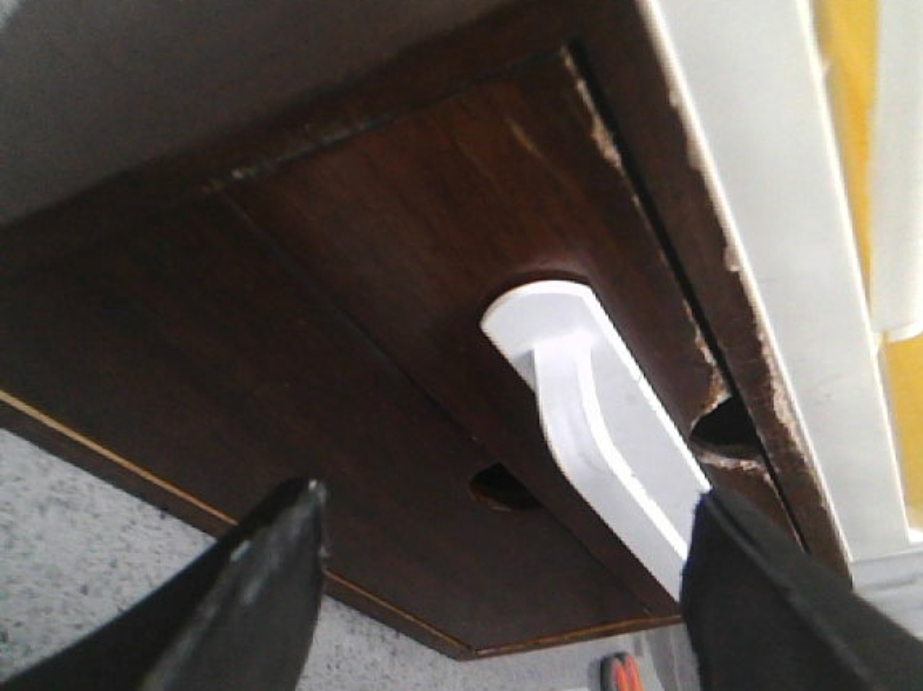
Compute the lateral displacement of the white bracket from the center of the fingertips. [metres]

right by 0.021 metres

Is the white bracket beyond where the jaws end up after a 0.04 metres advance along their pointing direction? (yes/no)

yes

